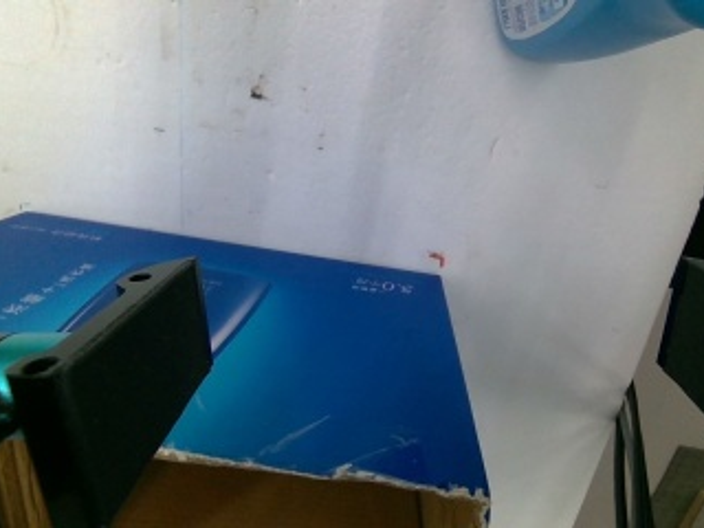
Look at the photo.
- What margin of depth does pixel (540, 348) have over the box seen at (311, 353)? A rough figure will do. Reply in plain English.
- Subtracting the depth of the box seen at (311, 353) from that of pixel (540, 348) gives 110 millimetres.
- Would you say pixel (315, 291) or pixel (49, 177) is farther from the camera? Reply in plain English.
- Of pixel (315, 291) and pixel (49, 177), the one with the larger depth is pixel (49, 177).
- Please tell me whether pixel (520, 452) or pixel (84, 249) is farther from the camera. Reply in plain English.
- Ranking pixel (520, 452) and pixel (84, 249) by depth, the farther comes out as pixel (520, 452).
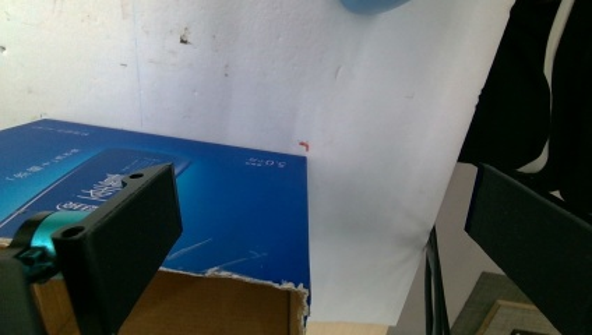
- What margin of depth does pixel (409, 235) have over pixel (172, 81)? A rough figure will do. Reply in plain English.
- Subtracting the depth of pixel (172, 81) from that of pixel (409, 235) gives 56 millimetres.
- Would you say the box wall seen at (210, 203) or pixel (534, 17) is farther from the camera? Reply in plain English.
- Of the box wall seen at (210, 203) and pixel (534, 17), the one with the larger depth is pixel (534, 17).
- Please tell me whether pixel (134, 112) or pixel (541, 119) is farther from the camera. Reply in plain English.
- Ranking pixel (134, 112) and pixel (541, 119) by depth, the farther comes out as pixel (541, 119).
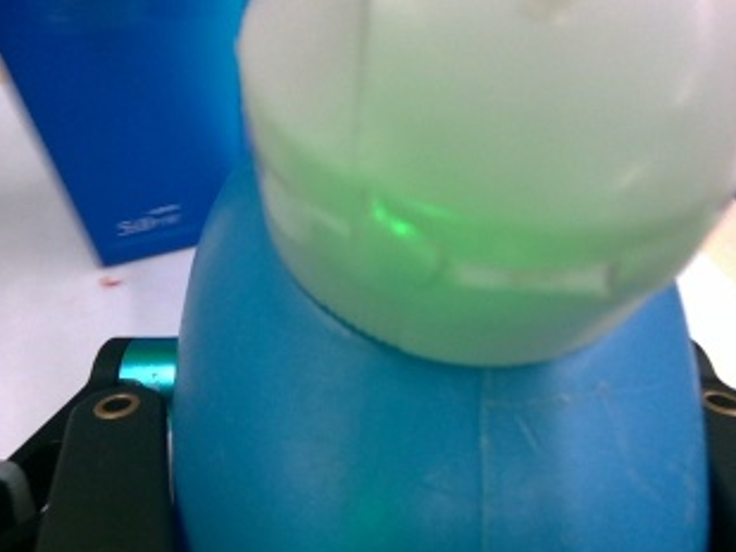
- What margin of depth does pixel (70, 284) have over the bottle seen at (446, 458)? A rough figure will do. Reply in plain English.
- Subtracting the depth of the bottle seen at (446, 458) from that of pixel (70, 284) gives 224 millimetres.
- Would you say pixel (108, 217) or pixel (420, 203) is farther from the camera? Reply in plain English.
- Of pixel (108, 217) and pixel (420, 203), the one with the larger depth is pixel (108, 217).
- Please tell me whether pixel (120, 93) or pixel (520, 474) is farther from the camera. Reply in plain English.
- Ranking pixel (120, 93) and pixel (520, 474) by depth, the farther comes out as pixel (120, 93).
